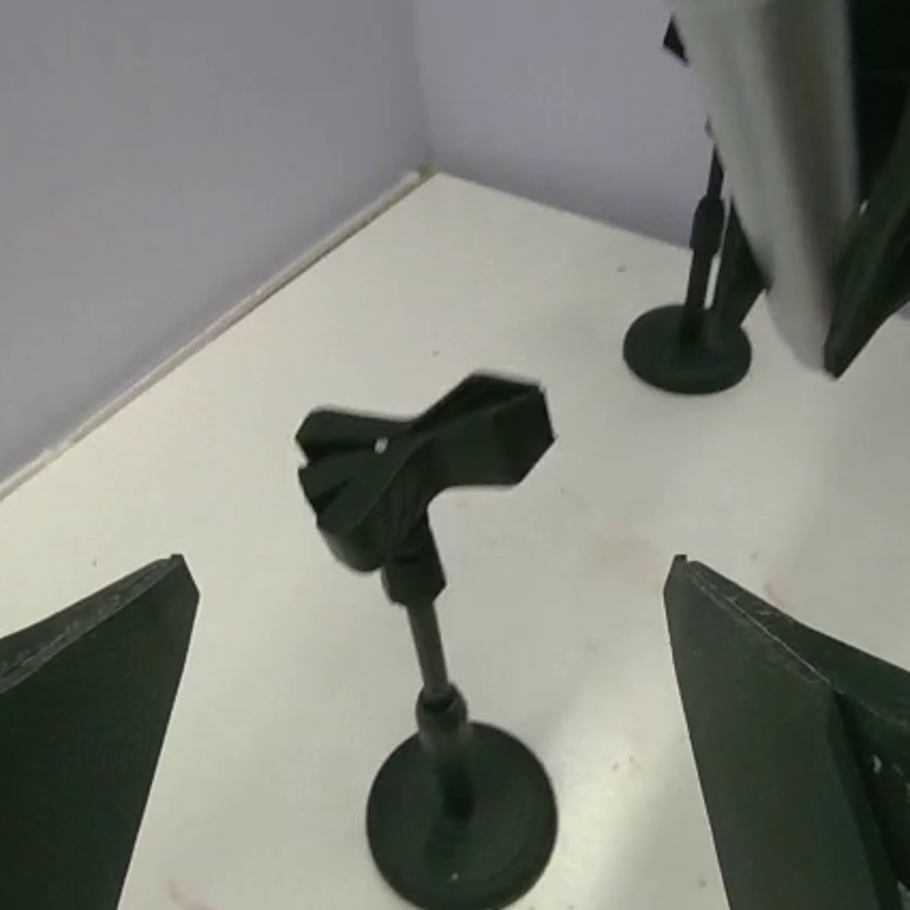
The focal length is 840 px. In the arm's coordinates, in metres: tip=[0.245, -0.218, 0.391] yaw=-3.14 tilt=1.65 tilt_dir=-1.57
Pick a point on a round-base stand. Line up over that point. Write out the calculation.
Round-base stand: at (461, 866)
Going straight down, the gripper lands: below the picture
Offset right in the picture ~ -0.019 m
Offset up in the picture ~ 0.077 m
Picture right, in the arm's axes = (cos(yaw), sin(yaw)) = (cos(-3.14), sin(-3.14)) = (-1.000, -0.002)
Picture up, in the arm's axes = (-sin(yaw), cos(yaw)) = (0.002, -1.000)
Move = offset right * picture right + offset up * picture up = -0.019 * (-1.000, -0.002) + 0.077 * (0.002, -1.000) = (0.019, -0.077) m
Target = tip + move = (0.245, -0.218) + (0.019, -0.077) = (0.264, -0.295) m
Length of the move = sqrt(0.019**2 + (-0.077)**2) = 0.079 m
Lined up before the move (within 0.02 m)? 0.079 >= 0.02, so no
